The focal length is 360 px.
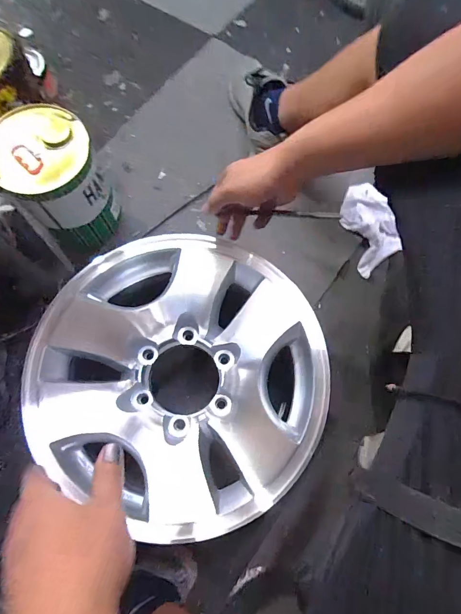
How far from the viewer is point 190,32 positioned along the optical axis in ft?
3.083

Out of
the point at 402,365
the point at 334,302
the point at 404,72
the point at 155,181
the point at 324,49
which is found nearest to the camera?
the point at 404,72

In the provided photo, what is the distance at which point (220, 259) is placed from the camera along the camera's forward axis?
0.543 m

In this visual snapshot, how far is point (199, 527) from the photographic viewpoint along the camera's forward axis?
0.423 metres

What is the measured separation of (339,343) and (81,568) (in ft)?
1.898

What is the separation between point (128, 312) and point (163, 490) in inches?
10.09

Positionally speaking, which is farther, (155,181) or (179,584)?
(155,181)

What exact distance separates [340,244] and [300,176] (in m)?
0.378

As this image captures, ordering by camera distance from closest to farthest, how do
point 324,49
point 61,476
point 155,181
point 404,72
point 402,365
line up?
point 404,72 < point 61,476 < point 402,365 < point 155,181 < point 324,49

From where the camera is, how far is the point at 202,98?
893 mm

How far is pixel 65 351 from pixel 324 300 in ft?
1.612

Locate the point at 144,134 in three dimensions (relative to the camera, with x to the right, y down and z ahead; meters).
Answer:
(-0.200, -0.402, 0.863)

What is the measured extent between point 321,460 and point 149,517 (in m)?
0.300

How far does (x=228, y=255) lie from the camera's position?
1.781 feet

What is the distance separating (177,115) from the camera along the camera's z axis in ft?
2.916

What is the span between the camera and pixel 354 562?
24.4cm

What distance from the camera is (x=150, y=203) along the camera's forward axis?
0.824 m

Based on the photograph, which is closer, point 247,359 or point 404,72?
point 404,72

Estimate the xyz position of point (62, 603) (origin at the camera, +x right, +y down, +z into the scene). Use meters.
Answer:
(-0.089, 0.159, 0.181)

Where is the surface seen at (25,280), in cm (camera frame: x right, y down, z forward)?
(-35.5, -4.5, 62.6)

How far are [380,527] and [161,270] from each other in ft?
1.436

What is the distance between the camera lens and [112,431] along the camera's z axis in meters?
0.483

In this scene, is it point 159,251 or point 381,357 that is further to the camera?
point 381,357
